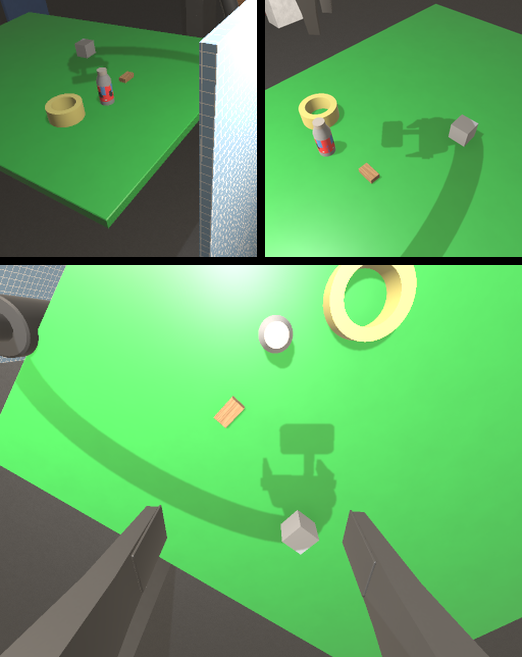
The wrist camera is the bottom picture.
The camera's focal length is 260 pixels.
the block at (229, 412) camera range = 18.1 inches
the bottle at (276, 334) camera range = 12.4 inches
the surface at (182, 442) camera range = 19.9 inches
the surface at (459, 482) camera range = 21.1 inches
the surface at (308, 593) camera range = 27.2 inches
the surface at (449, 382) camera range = 17.6 inches
